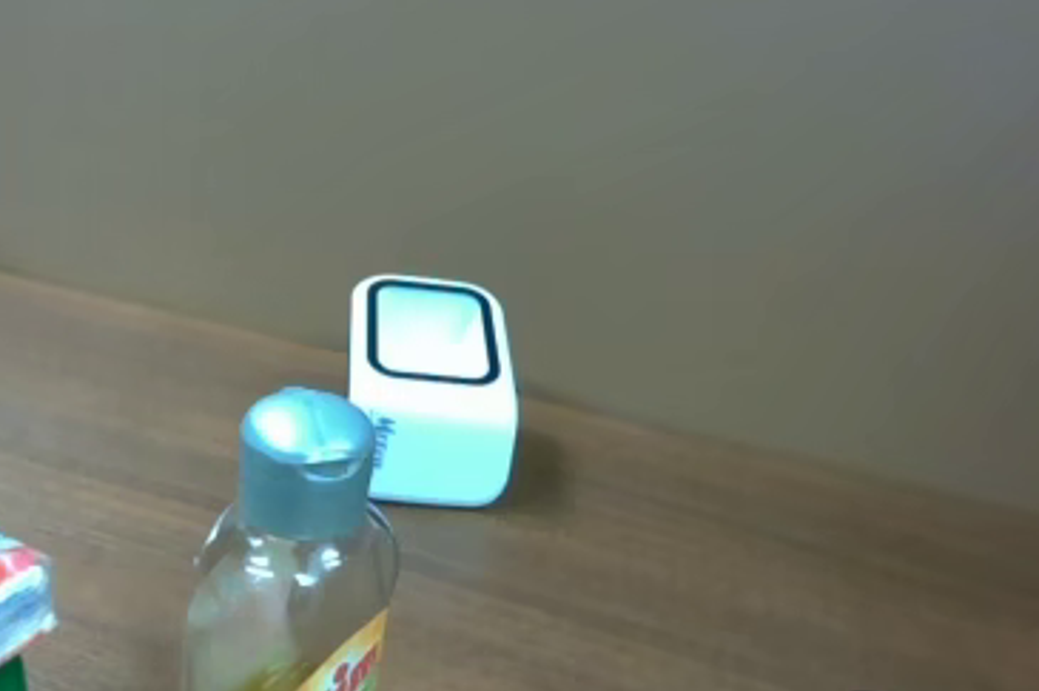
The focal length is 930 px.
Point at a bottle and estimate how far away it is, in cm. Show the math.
Pixel: (300, 553)
Edge pixels: (187, 642), (376, 669)
Apparent size = √((376 − 187)² + (669 − 642)²) = 191 px
Actual size ≈ 4.6 cm
Depth = focal length × actual size / apparent size = 930 × 4.6 / 191 = 22.4 cm
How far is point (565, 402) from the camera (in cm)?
63.3
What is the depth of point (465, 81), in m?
0.57
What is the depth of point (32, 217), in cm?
70.1
